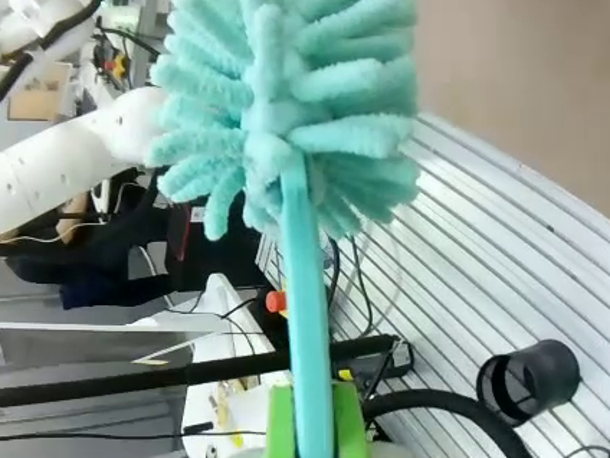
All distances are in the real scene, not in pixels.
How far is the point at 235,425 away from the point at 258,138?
940 millimetres

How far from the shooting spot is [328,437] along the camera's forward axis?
121 millimetres

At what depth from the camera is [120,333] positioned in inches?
29.04

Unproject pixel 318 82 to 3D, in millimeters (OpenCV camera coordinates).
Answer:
(4, -39, 136)

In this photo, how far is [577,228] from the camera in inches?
20.77

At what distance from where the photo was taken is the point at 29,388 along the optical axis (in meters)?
0.409

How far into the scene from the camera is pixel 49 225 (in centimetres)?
224.7

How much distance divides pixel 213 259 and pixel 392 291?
5.575 feet

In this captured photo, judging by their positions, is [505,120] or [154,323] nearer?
[505,120]

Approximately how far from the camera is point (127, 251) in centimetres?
269.5

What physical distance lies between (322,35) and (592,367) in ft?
1.719

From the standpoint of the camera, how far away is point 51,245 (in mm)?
2261

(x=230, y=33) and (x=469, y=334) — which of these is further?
(x=469, y=334)

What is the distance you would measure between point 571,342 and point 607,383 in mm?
67

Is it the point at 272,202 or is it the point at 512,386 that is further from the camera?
the point at 512,386

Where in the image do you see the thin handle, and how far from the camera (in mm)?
(311, 398), 123 mm

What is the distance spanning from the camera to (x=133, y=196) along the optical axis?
2.487 metres

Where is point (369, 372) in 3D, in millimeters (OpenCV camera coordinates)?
(101, 223, 784)
